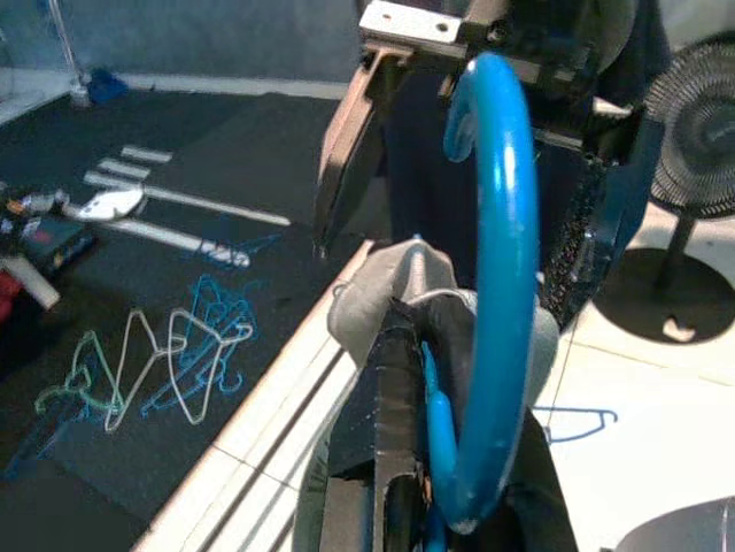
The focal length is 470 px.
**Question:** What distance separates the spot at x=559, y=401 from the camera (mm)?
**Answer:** 1035mm

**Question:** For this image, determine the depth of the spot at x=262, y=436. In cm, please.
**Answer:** 100.8cm

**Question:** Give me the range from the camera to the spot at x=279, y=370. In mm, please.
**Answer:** 1121mm

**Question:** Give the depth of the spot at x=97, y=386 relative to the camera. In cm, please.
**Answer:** 113.5cm

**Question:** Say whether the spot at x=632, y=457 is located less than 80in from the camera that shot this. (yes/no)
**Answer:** Yes

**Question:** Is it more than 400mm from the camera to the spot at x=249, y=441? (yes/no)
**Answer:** Yes

